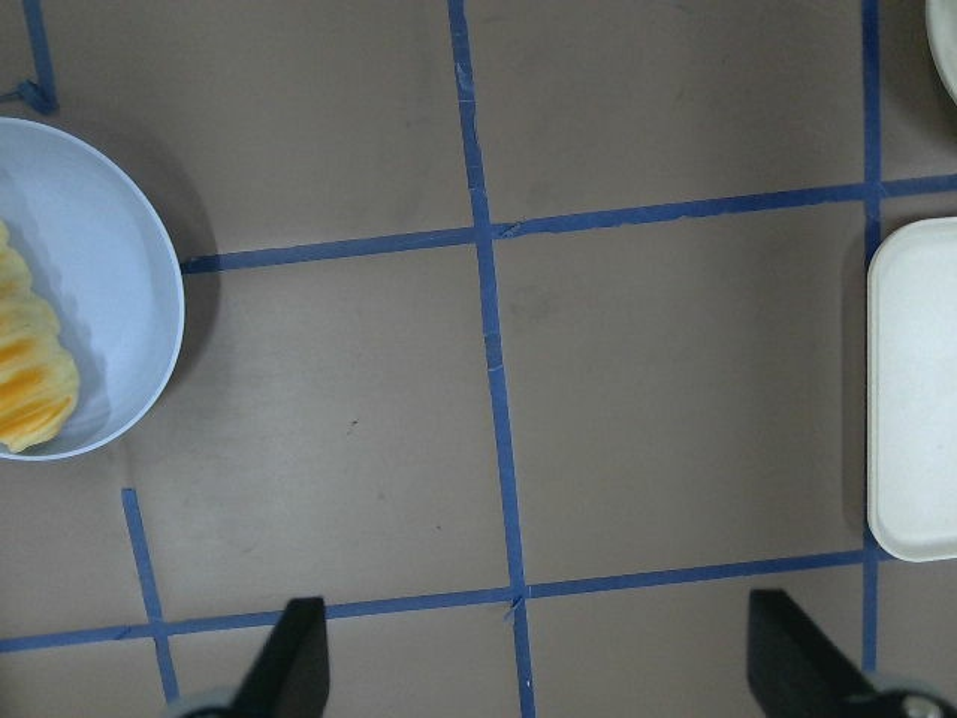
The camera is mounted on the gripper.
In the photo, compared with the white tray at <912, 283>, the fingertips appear lower.
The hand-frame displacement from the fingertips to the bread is 27.0 cm to the left, 2.4 cm up and 24.6 cm forward.
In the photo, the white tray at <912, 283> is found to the right of the gripper.
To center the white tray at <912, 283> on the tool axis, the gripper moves 25.3 cm to the right and 7.4 cm up.
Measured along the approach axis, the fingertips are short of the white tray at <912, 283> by 27.8 cm.
